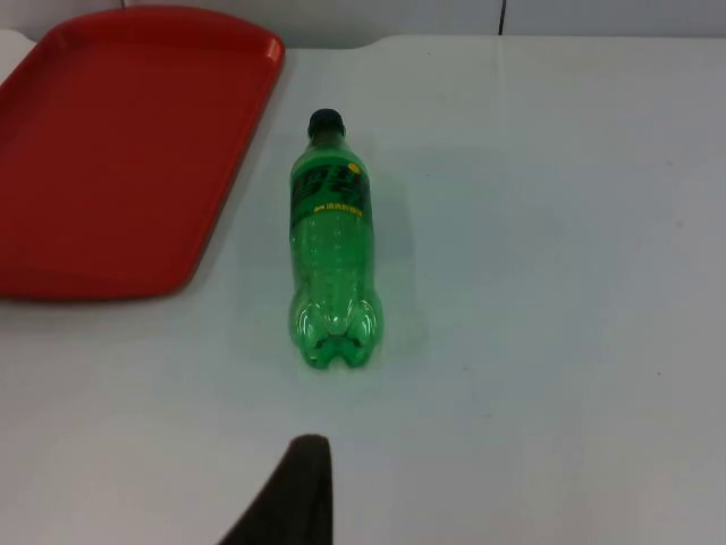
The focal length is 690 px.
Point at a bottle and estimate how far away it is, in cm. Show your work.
Position in the image: (336, 318)
Opposite edges: (290, 239), (372, 239)
Span in the image = 372 - 290 = 82 px
Real span ≈ 5.7 cm
Depth = focal length × real span / span in the image = 690 × 5.7 / 82 = 48.0 cm
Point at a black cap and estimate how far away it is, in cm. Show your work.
Position in the image: (326, 119)
Opposite edges: (309, 123), (341, 122)
Span in the image = √((341 - 309)² + (123 - 122)²) = 32 px
Real span ≈ 2.6 cm
Depth = focal length × real span / span in the image = 690 × 2.6 / 32 = 56.1 cm
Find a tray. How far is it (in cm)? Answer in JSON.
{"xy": [132, 108], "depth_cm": 65.6}
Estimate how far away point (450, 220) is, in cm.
55.2
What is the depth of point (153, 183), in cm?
58.5
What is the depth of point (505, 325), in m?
0.48
